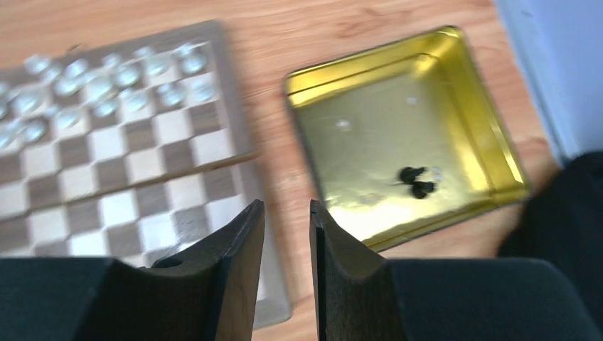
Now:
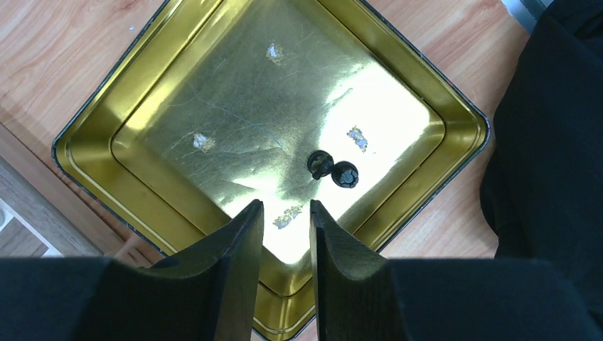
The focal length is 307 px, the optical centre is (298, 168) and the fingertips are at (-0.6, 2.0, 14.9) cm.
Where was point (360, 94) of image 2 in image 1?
[450, 151]
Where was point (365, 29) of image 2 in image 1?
[473, 120]
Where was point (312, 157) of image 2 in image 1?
[405, 169]
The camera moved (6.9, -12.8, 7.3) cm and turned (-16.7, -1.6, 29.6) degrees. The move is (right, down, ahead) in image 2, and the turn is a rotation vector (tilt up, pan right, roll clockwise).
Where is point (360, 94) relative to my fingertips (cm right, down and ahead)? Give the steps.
Match in image 1: (450, 151)
Lens distortion: small
Without the rotation = (450, 151) rotated by (16.7, 1.6, -29.6) degrees = (420, -27)
Disparity in y = -27 - 94 = -121 px
Pixels from centre = -27 - 168 = -195 px
Depth = (focal length * move down - pixels from centre * move ahead) / disparity = (307 * (-12.8) - (-195) * 7.3) / (-121) = (-3929.6 - (-1423.5)) / (-121) = -2506.1 / (-121) = 20.7 cm
Right of the camera = (x - centre x) * depth / focal length = (360 - 298) * 20.7 / 307 = 4.2 cm
Down from the camera = (y - centre y) * depth / focal length = (94 - 168) * 20.7 / 307 = -5.0 cm
Offset = (right, down, depth) - fingertips = (4.2, -5.0, 20.7) - (-0.6, 2.0, 14.9) = (4.8, -7.0, 5.8) cm
Between the fingers? no
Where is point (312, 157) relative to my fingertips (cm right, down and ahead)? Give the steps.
Match in image 1: (405, 169)
Lens distortion: small
Without the rotation = (405, 169) rotated by (16.7, 1.6, -29.6) degrees = (384, 20)
Disparity in y = 20 - 157 = -137 px
Pixels from centre = 20 - 168 = -148 px
Depth = (focal length * move down - pixels from centre * move ahead) / disparity = (307 * (-12.8) - (-148) * 7.3) / (-137) = (-3929.6 - (-1080.4)) / (-137) = -2849.2 / (-137) = 20.8 cm
Right of the camera = (x - centre x) * depth / focal length = (312 - 298) * 20.8 / 307 = 0.9 cm
Down from the camera = (y - centre y) * depth / focal length = (157 - 168) * 20.8 / 307 = -0.7 cm
Offset = (right, down, depth) - fingertips = (0.9, -0.7, 20.8) - (-0.6, 2.0, 14.9) = (1.5, -2.7, 5.9) cm
Between the fingers? no
